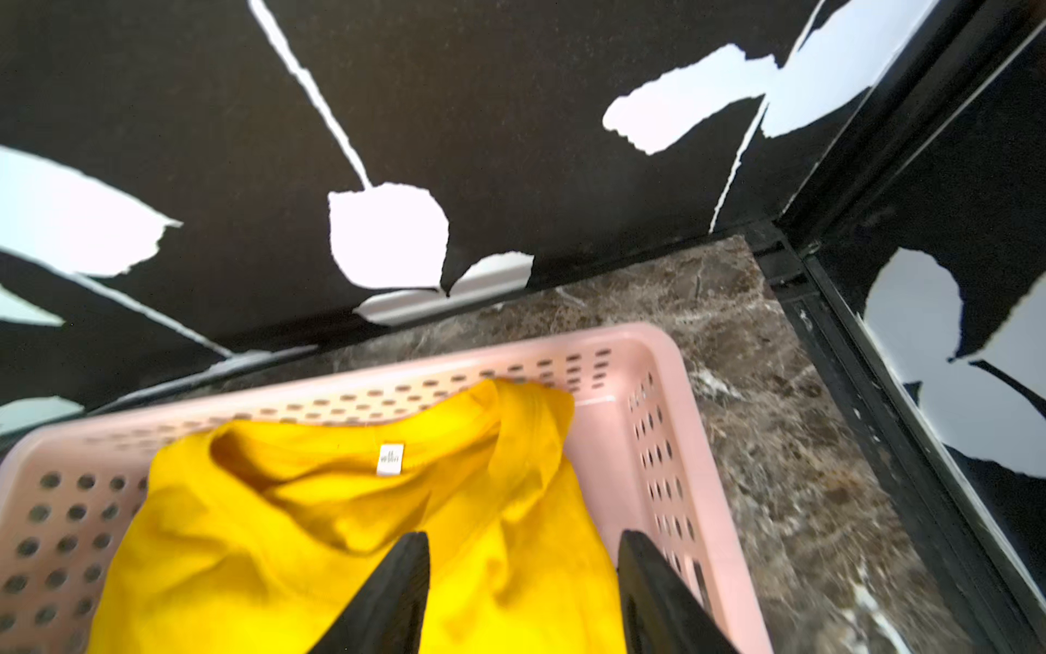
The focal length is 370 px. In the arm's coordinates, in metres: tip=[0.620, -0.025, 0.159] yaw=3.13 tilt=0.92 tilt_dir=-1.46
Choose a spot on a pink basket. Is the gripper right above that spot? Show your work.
Pink basket: at (626, 369)
Spot straight below the gripper: (547, 536)
Error right in the picture: about 0.044 m
Error up in the picture: about 0.074 m
Picture right, in the arm's axes = (cos(yaw), sin(yaw)) = (cos(3.13), sin(3.13)) = (-1.000, 0.012)
Picture up, in the arm's axes = (-sin(yaw), cos(yaw)) = (-0.012, -1.000)
Move = error right * picture right + error up * picture up = 0.044 * (-1.000, 0.012) + 0.074 * (-0.012, -1.000) = (-0.045, -0.073) m
Goal = tip + move = (0.620, -0.025) + (-0.045, -0.073) = (0.575, -0.098) m
Length of the move = sqrt((-0.045)^2 + (-0.073)^2) = 0.086 m
Lined up (within 0.02 m)? 0.086 >= 0.02, so no
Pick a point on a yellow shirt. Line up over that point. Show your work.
Yellow shirt: at (270, 521)
Spot straight below the gripper: (547, 536)
Error right in the picture: about -0.143 m
Error up in the picture: about 0.004 m
Picture right, in the arm's axes = (cos(yaw), sin(yaw)) = (cos(3.13), sin(3.13)) = (-1.000, 0.012)
Picture up, in the arm's axes = (-sin(yaw), cos(yaw)) = (-0.012, -1.000)
Move = error right * picture right + error up * picture up = -0.143 * (-1.000, 0.012) + 0.004 * (-0.012, -1.000) = (0.143, -0.006) m
Goal = tip + move = (0.620, -0.025) + (0.143, -0.006) = (0.763, -0.031) m
Length of the move = sqrt(0.143^2 + (-0.006)^2) = 0.143 m
Lined up to begin with (within 0.02 m)? 0.143 >= 0.02, so no
